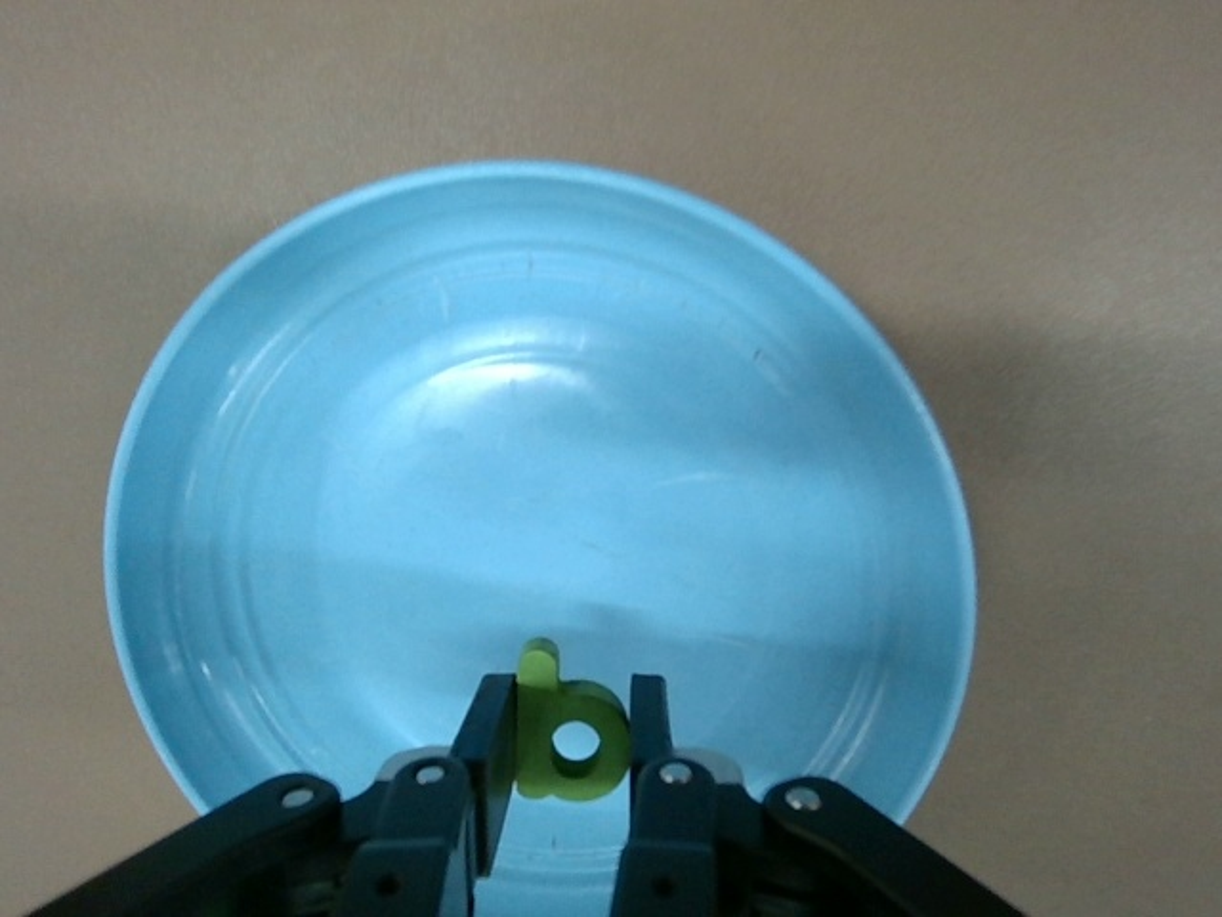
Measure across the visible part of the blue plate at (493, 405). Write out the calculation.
Physical span ≈ 18.6 cm
Edges: (112, 482), (959, 494)
Span in the image = √((959 - 112)² + (494 - 482)²) = 847 px
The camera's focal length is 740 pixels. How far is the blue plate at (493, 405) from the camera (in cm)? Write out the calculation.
Distance from the camera = focal length · physical span / span in the image = 740 · 18.6 / 847 = 16.3 cm
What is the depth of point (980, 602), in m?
0.185
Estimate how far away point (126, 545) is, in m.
0.172
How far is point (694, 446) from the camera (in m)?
0.178
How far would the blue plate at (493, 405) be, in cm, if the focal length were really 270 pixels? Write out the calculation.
Distance from the camera = focal length · physical span / span in the image = 270 · 18.6 / 847 = 5.9 cm
